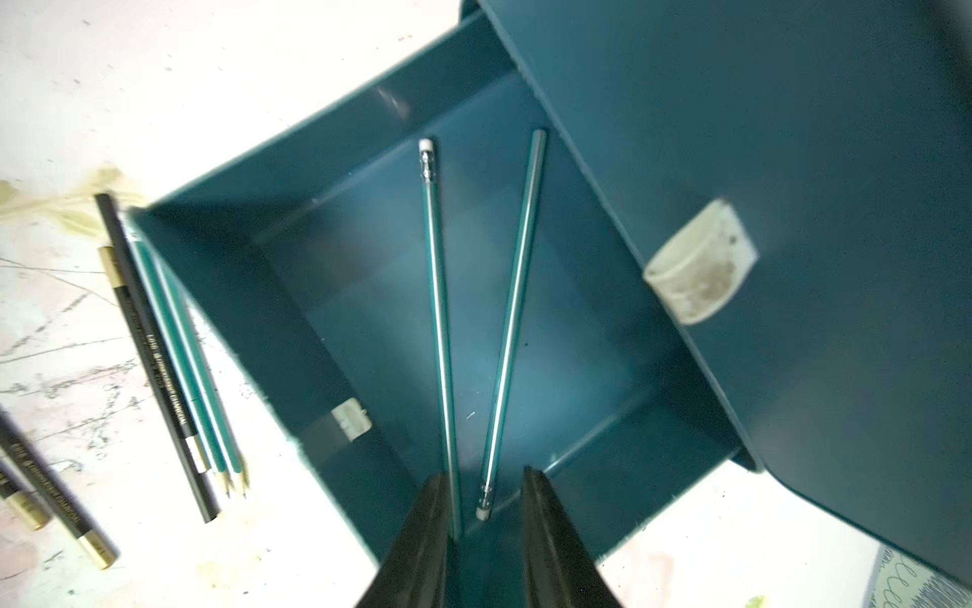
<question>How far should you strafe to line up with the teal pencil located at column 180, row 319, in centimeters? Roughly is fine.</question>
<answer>left by 20 cm</answer>
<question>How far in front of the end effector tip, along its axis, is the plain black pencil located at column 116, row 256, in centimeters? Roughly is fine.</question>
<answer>14 cm</answer>
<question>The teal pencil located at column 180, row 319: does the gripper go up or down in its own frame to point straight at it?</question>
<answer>down</answer>
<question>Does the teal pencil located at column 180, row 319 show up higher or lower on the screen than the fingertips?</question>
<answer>higher</answer>
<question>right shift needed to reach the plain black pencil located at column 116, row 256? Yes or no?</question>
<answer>no</answer>
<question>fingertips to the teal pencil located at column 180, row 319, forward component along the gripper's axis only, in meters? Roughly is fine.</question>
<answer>0.13 m</answer>
